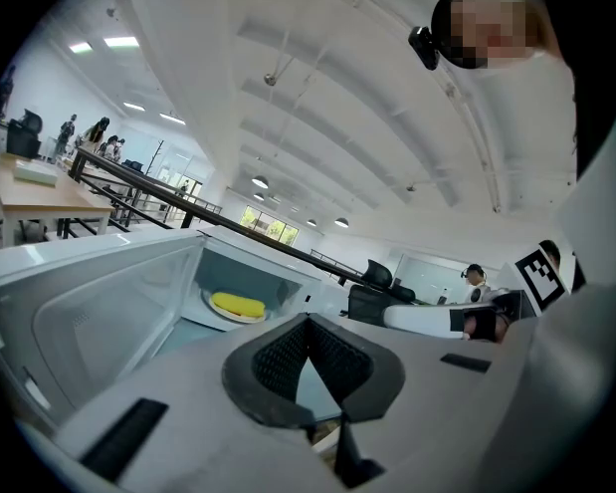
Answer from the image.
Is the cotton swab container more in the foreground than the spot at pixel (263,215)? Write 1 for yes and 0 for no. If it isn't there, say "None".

None

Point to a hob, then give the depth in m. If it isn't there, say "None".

None

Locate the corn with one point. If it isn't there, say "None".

(238,306)

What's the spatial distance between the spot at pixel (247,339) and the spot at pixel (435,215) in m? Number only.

5.87

